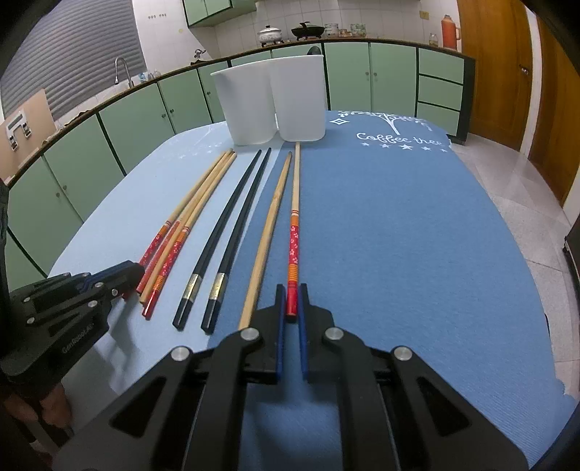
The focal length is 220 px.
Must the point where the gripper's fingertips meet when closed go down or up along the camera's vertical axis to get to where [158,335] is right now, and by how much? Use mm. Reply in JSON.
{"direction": "down", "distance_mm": 30}

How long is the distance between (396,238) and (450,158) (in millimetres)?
186

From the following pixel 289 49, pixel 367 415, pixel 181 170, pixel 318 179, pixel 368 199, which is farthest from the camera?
pixel 289 49

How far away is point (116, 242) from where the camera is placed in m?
0.197

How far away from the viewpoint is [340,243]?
0.506ft

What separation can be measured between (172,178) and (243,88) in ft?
0.519

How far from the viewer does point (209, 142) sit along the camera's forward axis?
13.70 inches

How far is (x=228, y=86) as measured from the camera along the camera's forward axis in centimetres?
23.7

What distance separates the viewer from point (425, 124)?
0.310m

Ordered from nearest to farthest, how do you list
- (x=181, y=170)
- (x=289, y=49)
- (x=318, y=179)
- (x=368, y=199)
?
(x=368, y=199) < (x=318, y=179) < (x=181, y=170) < (x=289, y=49)

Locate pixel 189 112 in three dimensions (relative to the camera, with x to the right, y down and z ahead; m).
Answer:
(-0.810, -0.991, 1.429)

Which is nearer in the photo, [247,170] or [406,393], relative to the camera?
[406,393]

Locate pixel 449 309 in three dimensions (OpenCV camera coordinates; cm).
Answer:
(9.7, 4.5, 10.5)

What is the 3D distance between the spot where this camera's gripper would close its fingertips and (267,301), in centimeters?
1.6

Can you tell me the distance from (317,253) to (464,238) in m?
0.123

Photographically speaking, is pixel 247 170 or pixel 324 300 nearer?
pixel 324 300

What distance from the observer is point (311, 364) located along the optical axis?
6.5 cm

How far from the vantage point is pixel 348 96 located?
150.9cm

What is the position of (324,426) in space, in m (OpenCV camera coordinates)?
(0.016, 0.090, 0.076)

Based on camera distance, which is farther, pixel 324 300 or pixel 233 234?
pixel 233 234

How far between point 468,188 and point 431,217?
8.5 centimetres

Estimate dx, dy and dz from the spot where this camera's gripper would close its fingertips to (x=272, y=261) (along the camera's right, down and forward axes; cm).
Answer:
(-1.4, -2.0, 2.2)

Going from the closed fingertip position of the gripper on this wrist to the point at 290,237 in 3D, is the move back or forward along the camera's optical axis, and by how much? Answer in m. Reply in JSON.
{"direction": "forward", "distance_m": 0.032}

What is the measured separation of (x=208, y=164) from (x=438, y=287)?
29.6 cm

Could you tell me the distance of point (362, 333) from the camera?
108 mm

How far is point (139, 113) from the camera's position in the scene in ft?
3.472

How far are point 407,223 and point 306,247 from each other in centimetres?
8.4
